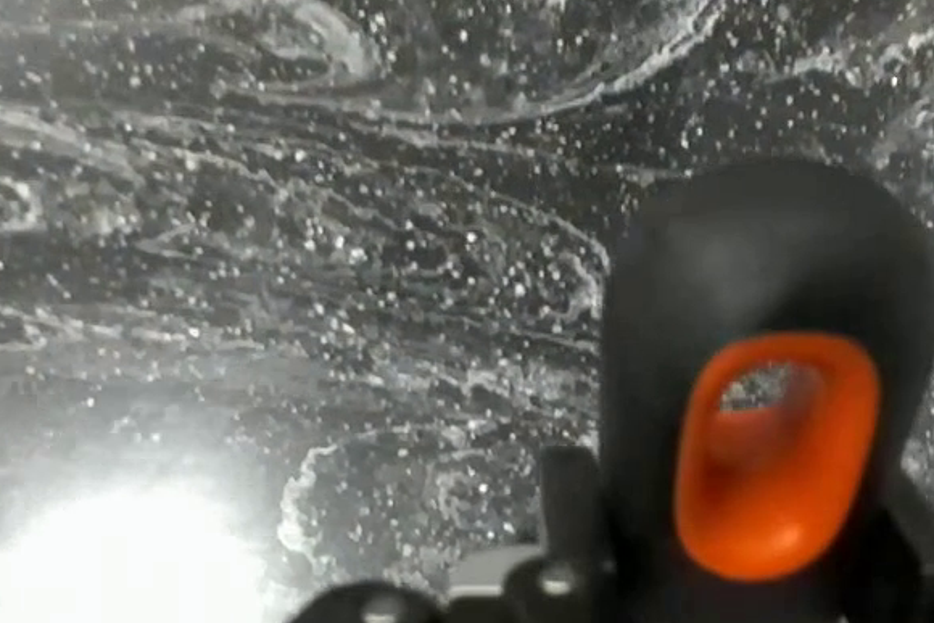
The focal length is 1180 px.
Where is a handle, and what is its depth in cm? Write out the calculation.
Location: (778, 263)
Opposite edges: (601, 343), (922, 397)
Span in pixels = sqrt((922 - 601)^2 + (397 - 343)^2) = 326 px
Physical span: about 3.7 cm
Depth = focal length * physical span / span in pixels = 1180 * 3.7 / 326 = 13.4 cm
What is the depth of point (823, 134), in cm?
30.4
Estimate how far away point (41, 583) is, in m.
0.308
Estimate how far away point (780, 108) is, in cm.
30.2
